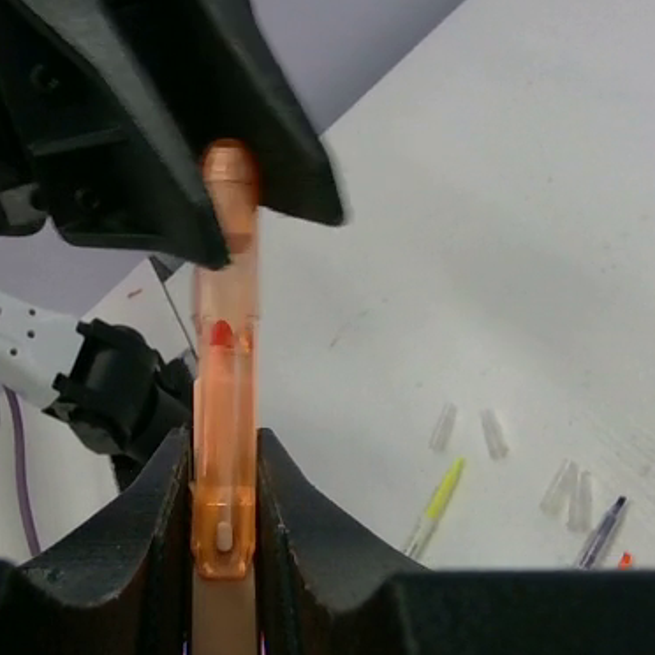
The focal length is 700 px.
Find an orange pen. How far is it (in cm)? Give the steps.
Location: (226, 294)
Endpoints: (224, 578), (227, 141)
Size in the image = √((227 − 224)² + (578 − 141)²) = 437 px
Actual size ≈ 7.9 cm
Distance from the camera = focal length × actual size ÷ size in the image = 700 × 7.9 ÷ 437 = 12.7 cm
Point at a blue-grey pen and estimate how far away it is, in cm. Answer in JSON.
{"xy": [597, 541], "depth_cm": 36.8}
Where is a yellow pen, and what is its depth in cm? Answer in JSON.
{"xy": [441, 497], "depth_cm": 43.8}
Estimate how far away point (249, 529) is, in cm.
11.7
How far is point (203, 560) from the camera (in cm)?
11.5
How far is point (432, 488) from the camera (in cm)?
44.9
